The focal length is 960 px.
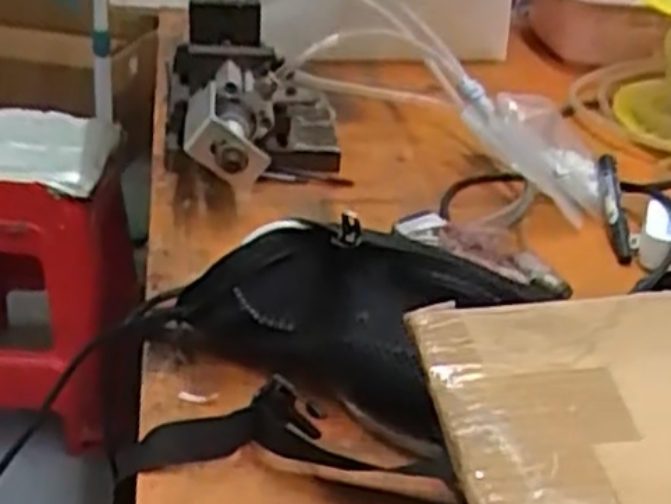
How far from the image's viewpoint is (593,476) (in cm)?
30.2

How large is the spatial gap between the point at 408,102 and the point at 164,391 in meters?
0.484

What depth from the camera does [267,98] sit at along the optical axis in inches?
32.13

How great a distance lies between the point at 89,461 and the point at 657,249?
46.12 inches

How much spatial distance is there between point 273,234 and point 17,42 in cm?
232.4

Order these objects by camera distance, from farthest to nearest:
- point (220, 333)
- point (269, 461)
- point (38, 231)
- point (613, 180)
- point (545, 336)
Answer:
point (38, 231) → point (613, 180) → point (220, 333) → point (269, 461) → point (545, 336)

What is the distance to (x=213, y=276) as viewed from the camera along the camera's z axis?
0.571 m

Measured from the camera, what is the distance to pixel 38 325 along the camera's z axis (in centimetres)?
200.6

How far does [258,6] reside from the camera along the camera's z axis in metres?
1.030

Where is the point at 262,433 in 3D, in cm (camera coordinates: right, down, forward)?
(-3.9, 9.7, 50.7)

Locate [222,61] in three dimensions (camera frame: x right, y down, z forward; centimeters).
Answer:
(-9.5, -15.7, 83.1)

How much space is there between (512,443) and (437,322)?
0.085m

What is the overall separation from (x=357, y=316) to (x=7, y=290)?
5.154 feet

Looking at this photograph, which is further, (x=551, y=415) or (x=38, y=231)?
(x=38, y=231)

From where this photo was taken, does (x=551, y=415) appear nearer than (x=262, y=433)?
Yes

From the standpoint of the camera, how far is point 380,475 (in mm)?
487

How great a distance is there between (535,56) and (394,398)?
30.63 inches

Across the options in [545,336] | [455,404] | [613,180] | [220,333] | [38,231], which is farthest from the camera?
[38,231]

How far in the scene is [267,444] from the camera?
50.7 centimetres

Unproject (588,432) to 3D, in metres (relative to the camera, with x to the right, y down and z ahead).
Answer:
(0.086, 0.062, 0.323)

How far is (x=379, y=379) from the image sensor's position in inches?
21.05

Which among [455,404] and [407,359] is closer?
[455,404]

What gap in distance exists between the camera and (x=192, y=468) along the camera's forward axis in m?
0.491
